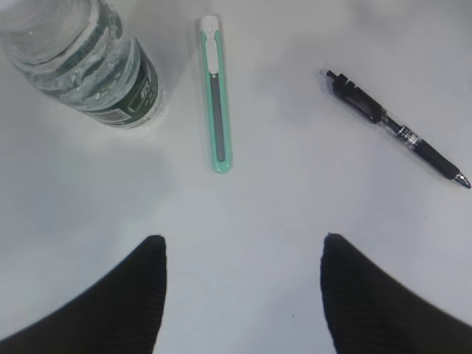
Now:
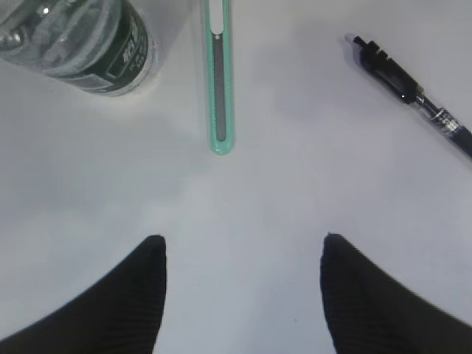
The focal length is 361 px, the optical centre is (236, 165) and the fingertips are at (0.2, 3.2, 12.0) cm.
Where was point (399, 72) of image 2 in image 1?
[365, 98]
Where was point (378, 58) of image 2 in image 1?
[347, 87]
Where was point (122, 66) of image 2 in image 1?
[139, 102]
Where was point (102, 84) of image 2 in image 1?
[123, 117]
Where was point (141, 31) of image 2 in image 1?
[153, 74]
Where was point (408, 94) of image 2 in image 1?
[375, 116]
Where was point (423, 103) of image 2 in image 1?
[388, 122]
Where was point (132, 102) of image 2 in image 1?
[144, 133]
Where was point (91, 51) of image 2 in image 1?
[120, 89]
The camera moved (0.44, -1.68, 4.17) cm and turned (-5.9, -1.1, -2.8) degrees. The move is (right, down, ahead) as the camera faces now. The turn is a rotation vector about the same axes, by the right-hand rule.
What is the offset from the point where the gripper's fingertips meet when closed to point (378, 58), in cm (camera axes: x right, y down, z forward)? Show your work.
Match in image 1: (347, 87)
Lens distortion: small
Without the rotation = (347, 87) rotated by (5.9, 1.1, 2.8) degrees = (363, 52)
Disparity in x = 363 - 378 = -15 px
Pixels from centre = 363 - 236 = 127 px
Depth = (focal length * move right - pixels from centre * move ahead) / disparity = (361 * 0.44 - 127 * 4.17) / (-15) = (158.84 - 529.59) / (-15) = -370.75 / (-15) = 24.7 cm
Right of the camera ≈ 9.6 cm
Down from the camera ≈ -7.2 cm
Offset = (right, down, depth) - fingertips = (9.6, -7.2, 24.7) - (0.2, 3.2, 12.0) = (9.4, -10.4, 12.7) cm
If I closed now, would that point be between the fingertips? no
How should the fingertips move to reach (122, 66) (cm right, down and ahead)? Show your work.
Match in image 1: (139, 102)
Lens distortion: small
Without the rotation = (139, 102) rotated by (5.9, 1.1, 2.8) degrees = (148, 59)
Disparity in x = 148 - 122 = 26 px
Pixels from centre = 148 - 236 = -88 px
Depth = (focal length * move right - pixels from centre * move ahead) / disparity = (361 * 0.44 - (-88) * 4.17) / 26 = (158.84 - (-366.96)) / 26 = 525.8 / 26 = 20.2 cm
Right of the camera = (x - centre x) * depth / focal length = (122 - 236) * 20.2 / 361 = -6.4 cm
Down from the camera = (y - centre y) * depth / focal length = (66 - 165) * 20.2 / 361 = -5.5 cm
Offset = (right, down, depth) - fingertips = (-6.4, -5.5, 20.2) - (0.2, 3.2, 12.0) = (-6.6, -8.7, 8.2) cm
If I closed now, would that point be between the fingertips? no
